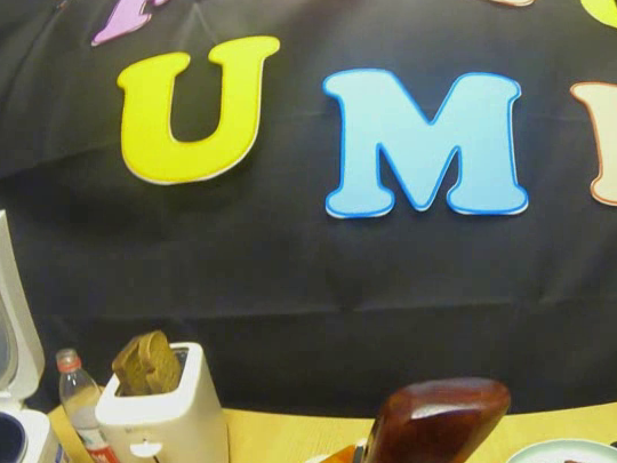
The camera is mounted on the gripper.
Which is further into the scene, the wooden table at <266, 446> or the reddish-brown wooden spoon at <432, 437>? The wooden table, by depth.
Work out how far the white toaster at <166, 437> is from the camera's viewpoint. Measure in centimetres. 28.6 cm from the camera.
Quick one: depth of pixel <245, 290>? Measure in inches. Estimated at 23.9 in.
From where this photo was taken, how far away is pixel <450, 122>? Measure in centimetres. The depth is 56.2 cm.
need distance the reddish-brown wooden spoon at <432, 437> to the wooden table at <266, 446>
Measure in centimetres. Around 47.2 cm, point to point.
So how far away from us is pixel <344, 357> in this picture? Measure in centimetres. I'd estimate 58.0 cm.
